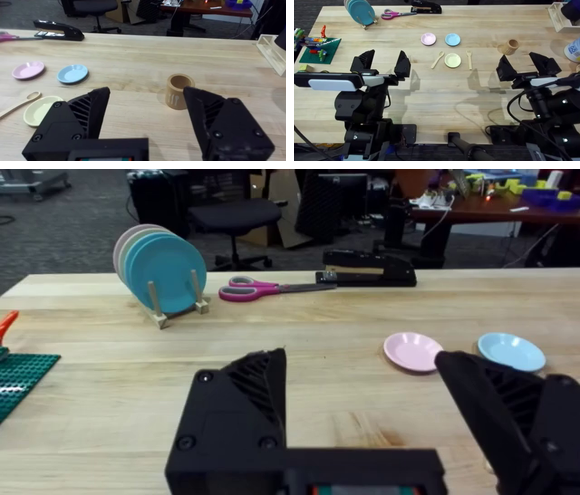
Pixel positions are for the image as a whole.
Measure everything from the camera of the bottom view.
Distance of the spot at x=194, y=341 from the lens?
47.8 centimeters
Let me check the distance from the light blue plate at pixel x=512, y=351 to the black stapler at pixel x=370, y=267.
25.6 centimeters
Out of the black stapler at pixel x=370, y=267 and the pink plate at pixel x=412, y=351, which is closer in?
the pink plate
